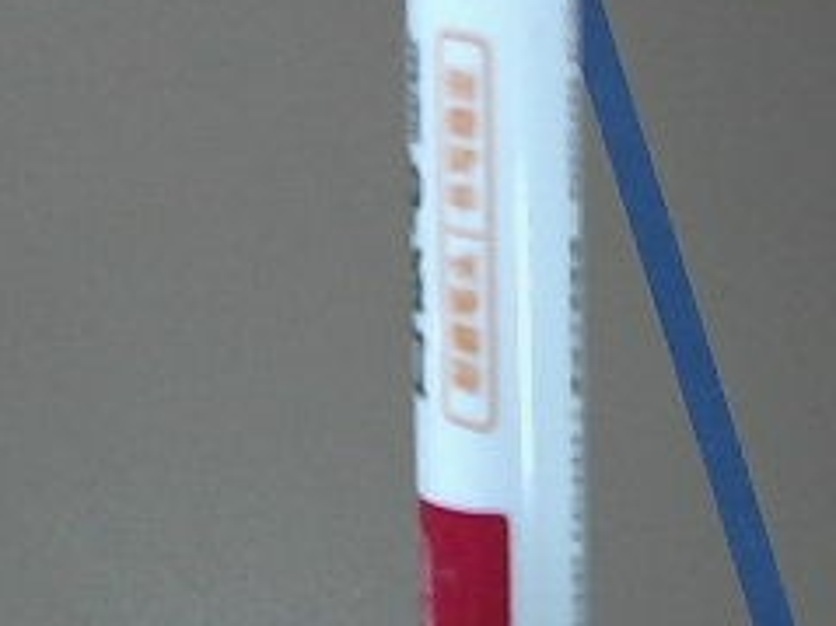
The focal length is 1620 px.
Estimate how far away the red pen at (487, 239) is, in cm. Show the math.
Physical size ≈ 1.3 cm
Edges: (419, 241), (580, 238)
Apparent size = √((580 - 419)² + (241 - 238)²) = 161 px
Distance from the camera = focal length · physical size / apparent size = 1620 · 1.3 / 161 = 13.1 cm
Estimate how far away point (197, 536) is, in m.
0.451
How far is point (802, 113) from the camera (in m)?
0.396
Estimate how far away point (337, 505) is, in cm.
43.9
